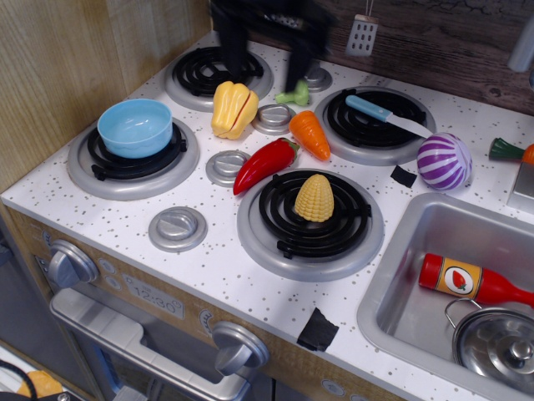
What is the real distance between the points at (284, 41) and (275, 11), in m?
0.027
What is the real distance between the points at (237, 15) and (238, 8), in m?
0.009
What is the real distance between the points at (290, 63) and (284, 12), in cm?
3.7
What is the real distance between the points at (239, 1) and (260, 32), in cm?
2.9
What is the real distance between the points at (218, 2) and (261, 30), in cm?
4.1
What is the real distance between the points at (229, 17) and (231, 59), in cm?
3.7
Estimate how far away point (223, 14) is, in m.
0.382
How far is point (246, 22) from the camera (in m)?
0.388
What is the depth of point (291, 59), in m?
0.379
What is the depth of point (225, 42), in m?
0.397
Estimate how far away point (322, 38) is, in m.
0.370
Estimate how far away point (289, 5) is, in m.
0.364
